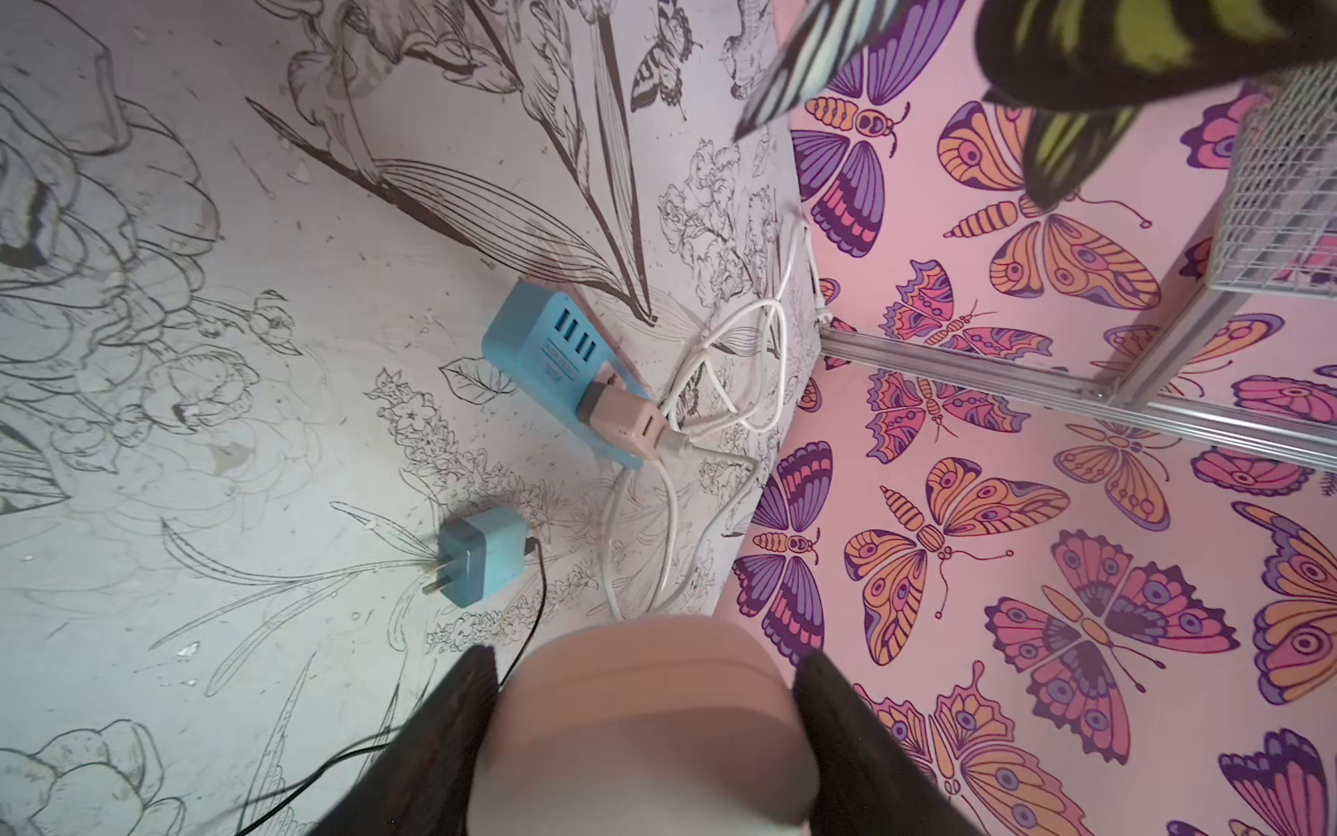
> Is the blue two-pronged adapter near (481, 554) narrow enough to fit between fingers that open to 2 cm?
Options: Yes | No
No
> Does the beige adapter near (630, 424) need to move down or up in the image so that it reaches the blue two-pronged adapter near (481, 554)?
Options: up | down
down
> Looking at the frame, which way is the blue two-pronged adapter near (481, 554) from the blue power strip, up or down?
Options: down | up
down
